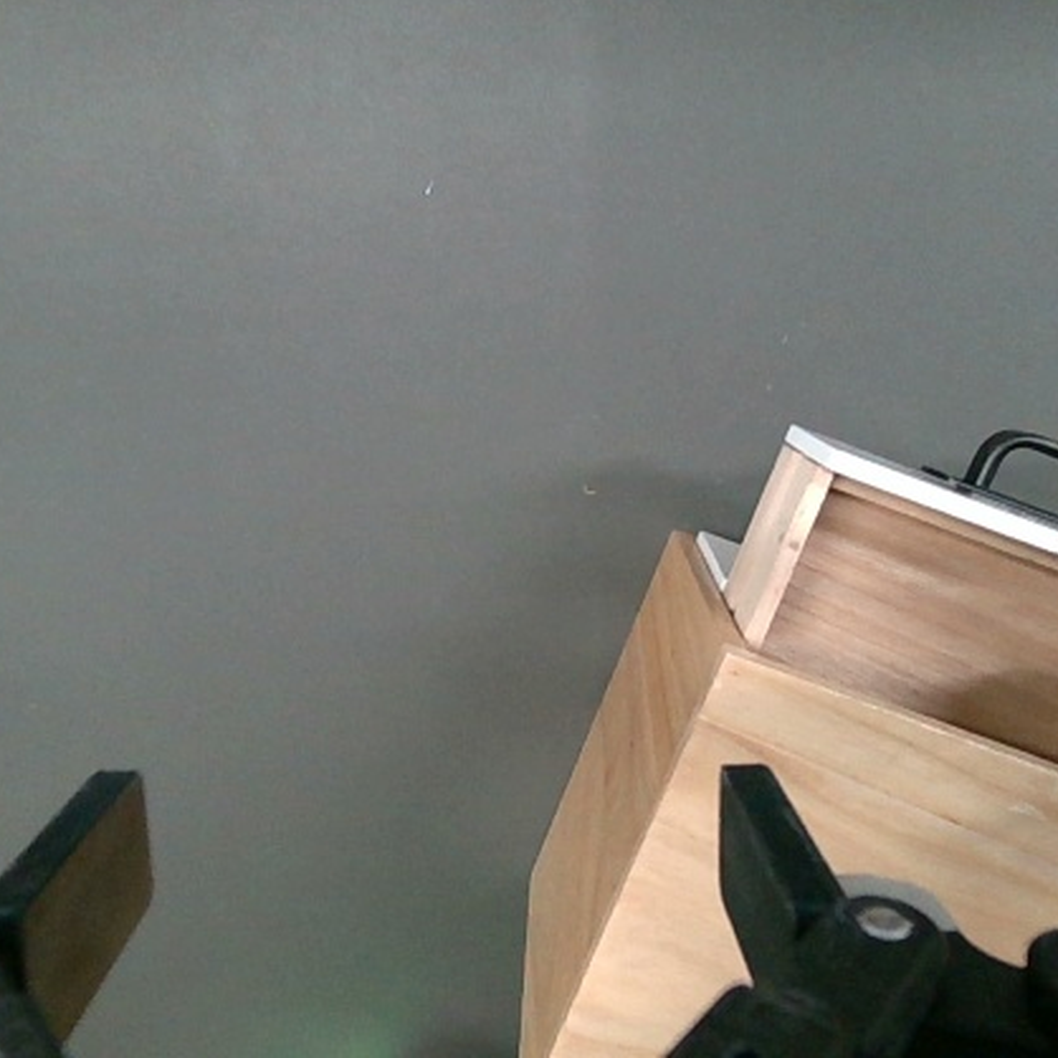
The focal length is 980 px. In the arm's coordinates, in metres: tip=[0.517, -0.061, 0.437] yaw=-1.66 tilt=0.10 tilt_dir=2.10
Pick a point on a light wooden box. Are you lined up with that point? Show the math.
Light wooden box: pixel (955, 672)
Spot straight below the gripper: (541, 457)
Gap right in the picture ≈ 0.199 m
Gap up in the picture ≈ -0.083 m
Picture right, in the arm's axes = (cos(yaw), sin(yaw)) = (cos(-1.66), sin(-1.66)) = (-0.089, -0.996)
Picture up, in the arm's axes = (-sin(yaw), cos(yaw)) = (0.996, -0.089)
Move = gap right × picture right + gap up × picture up = 0.199 × (-0.089, -0.996) + (-0.083) × (0.996, -0.089) = (-0.100, -0.191) m
Goal = tip + move = (0.517, -0.061) + (-0.100, -0.191) = (0.417, -0.252) m
Distance to move = √((-0.100)² + (-0.191)²) = 0.216 m
Lined up (within 0.02 m)? 0.216 ≥ 0.02, so no
